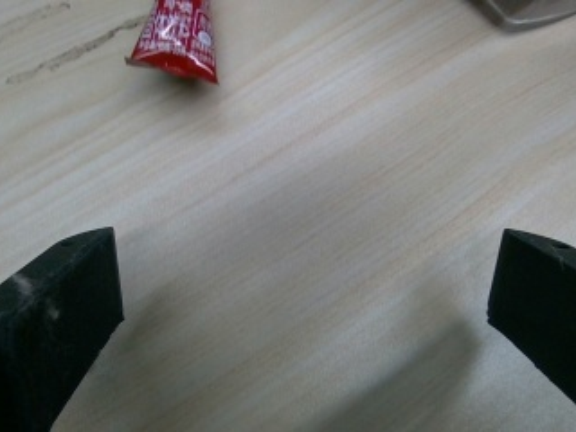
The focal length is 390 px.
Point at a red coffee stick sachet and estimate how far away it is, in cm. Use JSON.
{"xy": [175, 42], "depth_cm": 11.3}
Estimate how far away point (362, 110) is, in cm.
12.8
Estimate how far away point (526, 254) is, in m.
0.077
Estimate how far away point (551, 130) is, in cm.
12.5
